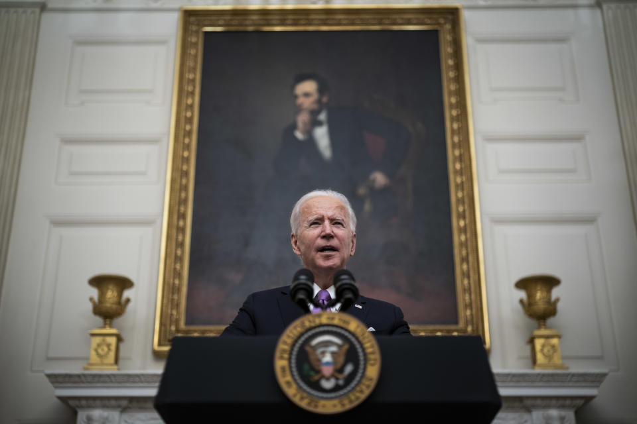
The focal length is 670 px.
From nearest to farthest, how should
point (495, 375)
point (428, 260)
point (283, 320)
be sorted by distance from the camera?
point (283, 320) < point (495, 375) < point (428, 260)

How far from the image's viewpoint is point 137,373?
4434mm

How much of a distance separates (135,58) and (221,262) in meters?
2.11

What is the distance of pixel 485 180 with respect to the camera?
5504 mm

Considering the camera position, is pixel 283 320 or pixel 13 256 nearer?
pixel 283 320

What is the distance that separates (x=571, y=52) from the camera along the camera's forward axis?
5.95m

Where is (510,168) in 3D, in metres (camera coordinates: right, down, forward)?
(1.58, -0.36, 5.52)

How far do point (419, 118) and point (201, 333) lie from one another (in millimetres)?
2507

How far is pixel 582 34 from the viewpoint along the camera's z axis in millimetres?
6004

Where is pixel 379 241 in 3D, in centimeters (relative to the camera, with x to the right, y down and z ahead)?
(48, 23, 527)

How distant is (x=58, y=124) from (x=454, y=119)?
3350mm

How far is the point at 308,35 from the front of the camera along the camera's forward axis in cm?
602

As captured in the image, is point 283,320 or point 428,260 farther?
point 428,260

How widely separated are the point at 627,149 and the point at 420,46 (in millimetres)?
1941

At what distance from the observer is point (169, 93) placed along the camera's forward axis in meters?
5.82

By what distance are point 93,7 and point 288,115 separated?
218 cm

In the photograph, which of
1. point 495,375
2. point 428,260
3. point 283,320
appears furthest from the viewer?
point 428,260

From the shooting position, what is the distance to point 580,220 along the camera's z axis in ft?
17.5

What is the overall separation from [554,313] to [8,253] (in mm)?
4140

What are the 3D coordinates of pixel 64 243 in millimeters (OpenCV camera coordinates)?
(-1998, 248, 5281)

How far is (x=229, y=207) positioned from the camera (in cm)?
538

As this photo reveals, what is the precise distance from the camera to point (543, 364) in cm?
461

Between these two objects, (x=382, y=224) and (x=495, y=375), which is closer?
(x=495, y=375)
